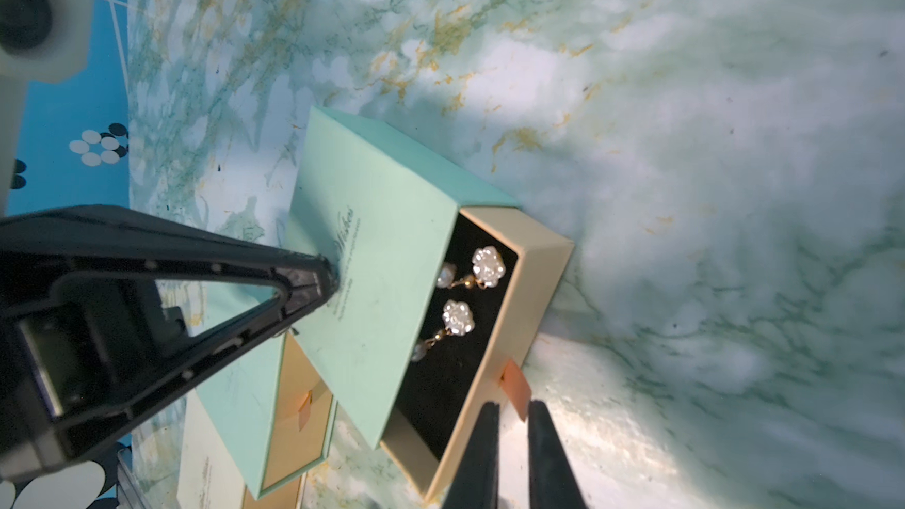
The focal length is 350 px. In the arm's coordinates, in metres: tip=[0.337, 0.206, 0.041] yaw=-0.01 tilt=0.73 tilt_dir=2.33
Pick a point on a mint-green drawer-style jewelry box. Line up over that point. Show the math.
Mint-green drawer-style jewelry box: pixel (388, 210)
Where the gripper would land: (550, 384)
Offset right in the picture ≈ -0.044 m
Offset up in the picture ≈ 0.056 m
Picture right, in the arm's axes = (cos(yaw), sin(yaw)) = (cos(-0.01), sin(-0.01)) = (1.000, -0.010)
Picture up, in the arm's axes = (-sin(yaw), cos(yaw)) = (0.010, 1.000)
Move = offset right × picture right + offset up × picture up = -0.044 × (1.000, -0.010) + 0.056 × (0.010, 1.000) = (-0.043, 0.056) m
New position = tip + move = (0.337, 0.206) + (-0.043, 0.056) = (0.294, 0.262) m
Length of the move = √((-0.043)² + 0.056²) = 0.071 m
Lined up to begin with (within 0.02 m)? 0.071 ≥ 0.02, so no
